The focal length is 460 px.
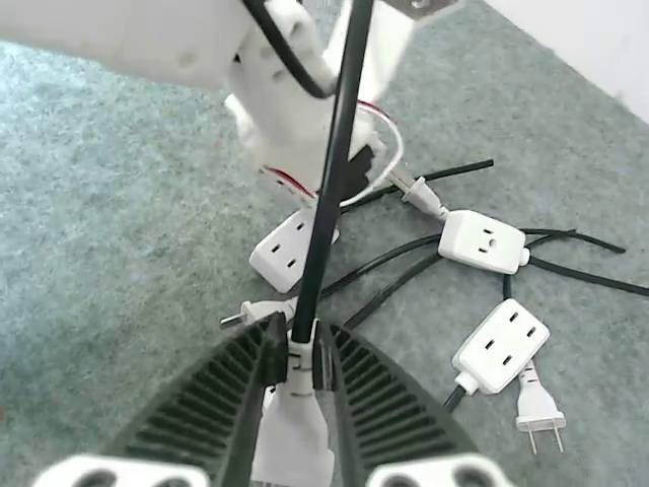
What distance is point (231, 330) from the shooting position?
248 mm

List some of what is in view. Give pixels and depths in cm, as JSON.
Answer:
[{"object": "white outlet socket", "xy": [289, 252], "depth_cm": 25.2}]

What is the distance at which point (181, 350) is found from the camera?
0.239m

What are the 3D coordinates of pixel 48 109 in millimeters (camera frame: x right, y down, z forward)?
(-184, -87, 294)

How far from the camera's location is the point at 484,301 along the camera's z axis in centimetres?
28.1

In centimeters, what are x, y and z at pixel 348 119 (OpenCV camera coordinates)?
(0.3, -3.1, 11.3)

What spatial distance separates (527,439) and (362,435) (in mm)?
201

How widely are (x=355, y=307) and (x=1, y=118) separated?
25.0 cm

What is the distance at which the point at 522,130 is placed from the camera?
35.6cm

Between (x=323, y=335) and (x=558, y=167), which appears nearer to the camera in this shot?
(x=323, y=335)

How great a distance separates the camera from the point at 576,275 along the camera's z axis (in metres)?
0.299

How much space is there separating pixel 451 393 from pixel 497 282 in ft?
0.259

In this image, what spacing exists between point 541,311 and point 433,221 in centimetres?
8.7

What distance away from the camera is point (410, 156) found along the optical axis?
0.325m

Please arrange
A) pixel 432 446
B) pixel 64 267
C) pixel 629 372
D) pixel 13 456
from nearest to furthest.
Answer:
pixel 432 446 → pixel 13 456 → pixel 64 267 → pixel 629 372

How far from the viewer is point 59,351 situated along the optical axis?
229 millimetres

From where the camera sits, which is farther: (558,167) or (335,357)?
(558,167)

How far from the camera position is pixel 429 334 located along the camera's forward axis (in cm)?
26.6
